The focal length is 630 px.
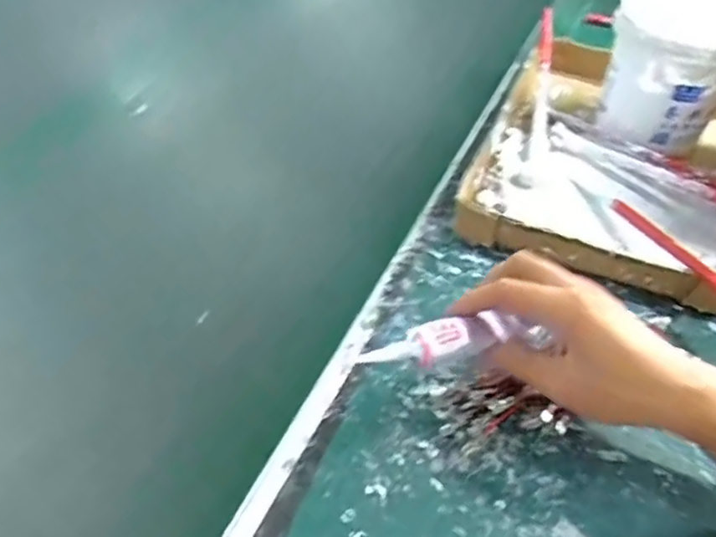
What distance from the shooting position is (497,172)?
592 mm

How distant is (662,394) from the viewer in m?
0.332

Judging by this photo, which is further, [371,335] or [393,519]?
[371,335]

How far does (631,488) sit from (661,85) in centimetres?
36.5

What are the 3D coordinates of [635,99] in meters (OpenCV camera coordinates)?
(0.266, -0.162, 0.595)

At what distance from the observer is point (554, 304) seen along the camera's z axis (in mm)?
349

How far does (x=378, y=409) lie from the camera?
1.405 ft

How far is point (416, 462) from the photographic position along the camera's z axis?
39.9 cm

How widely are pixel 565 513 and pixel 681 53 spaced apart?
0.388m

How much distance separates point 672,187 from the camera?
55.7 cm

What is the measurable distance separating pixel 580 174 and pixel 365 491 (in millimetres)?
366

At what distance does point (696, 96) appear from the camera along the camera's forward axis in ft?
1.810

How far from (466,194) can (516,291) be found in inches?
7.47

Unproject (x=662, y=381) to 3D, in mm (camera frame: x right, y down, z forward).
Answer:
(162, 60, 330)

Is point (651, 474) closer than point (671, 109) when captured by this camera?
Yes

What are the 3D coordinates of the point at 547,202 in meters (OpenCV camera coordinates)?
(0.172, -0.059, 0.565)

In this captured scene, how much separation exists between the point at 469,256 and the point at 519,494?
0.205 metres

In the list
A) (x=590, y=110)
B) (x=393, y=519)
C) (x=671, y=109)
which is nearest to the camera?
(x=393, y=519)

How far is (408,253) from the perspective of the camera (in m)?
0.530

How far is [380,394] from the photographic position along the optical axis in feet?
1.426

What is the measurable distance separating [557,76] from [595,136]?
115mm

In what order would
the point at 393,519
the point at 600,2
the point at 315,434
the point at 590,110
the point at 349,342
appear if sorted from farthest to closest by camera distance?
the point at 600,2
the point at 590,110
the point at 349,342
the point at 315,434
the point at 393,519

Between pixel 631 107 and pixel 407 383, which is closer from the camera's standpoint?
pixel 407 383
